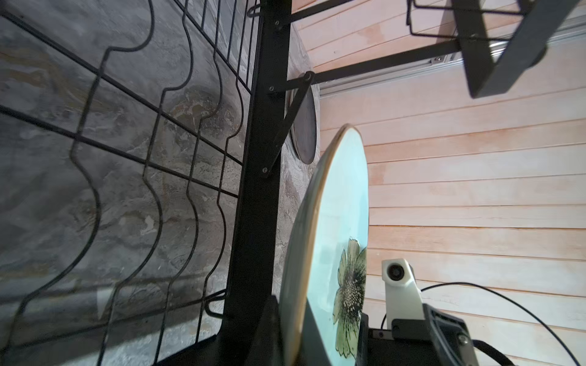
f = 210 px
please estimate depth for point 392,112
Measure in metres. The depth is 0.654 m.
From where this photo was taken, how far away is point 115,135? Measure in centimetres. About 14.2 cm.
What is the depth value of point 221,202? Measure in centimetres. That's 23.4 cm.
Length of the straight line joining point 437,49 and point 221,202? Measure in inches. Roughly 9.6 in in a straight line.
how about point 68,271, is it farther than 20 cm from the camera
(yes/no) no
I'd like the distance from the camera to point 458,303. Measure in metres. Close to 0.539 m.
